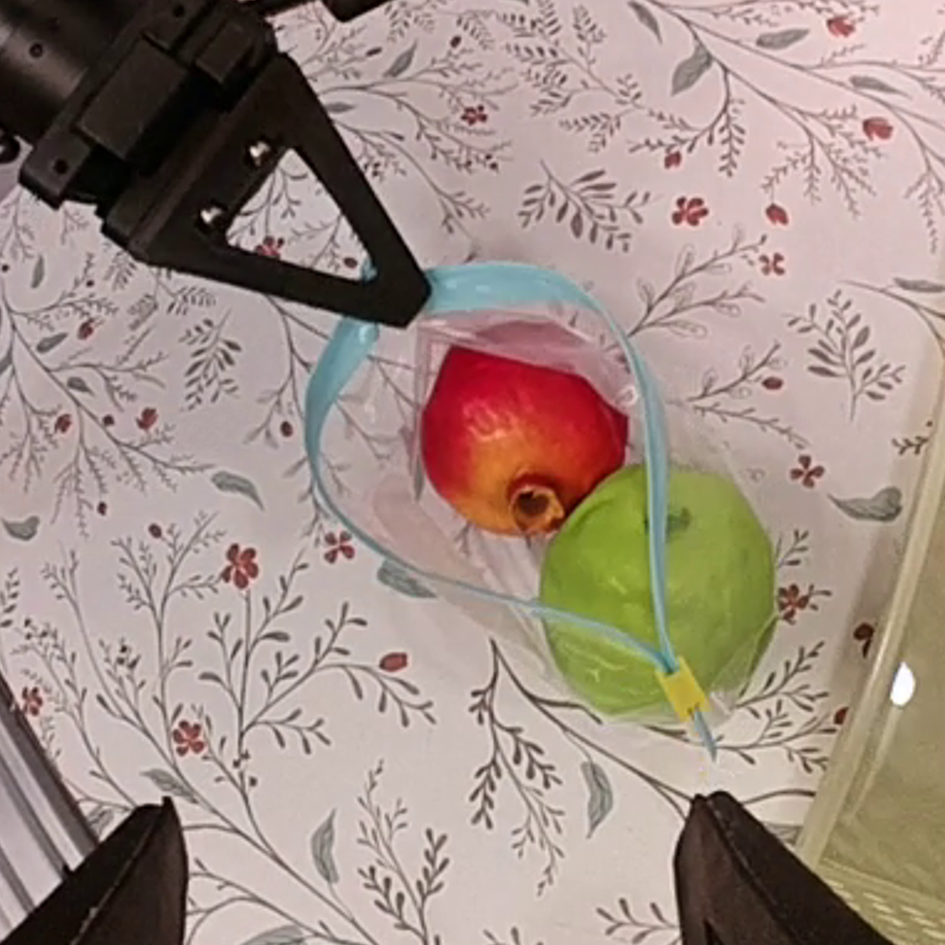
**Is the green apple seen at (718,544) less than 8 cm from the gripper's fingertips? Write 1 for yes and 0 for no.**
0

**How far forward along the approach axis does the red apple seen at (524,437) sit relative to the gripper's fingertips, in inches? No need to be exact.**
About 6 in

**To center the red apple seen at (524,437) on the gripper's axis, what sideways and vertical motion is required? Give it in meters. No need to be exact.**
0.03 m right, 0.03 m down

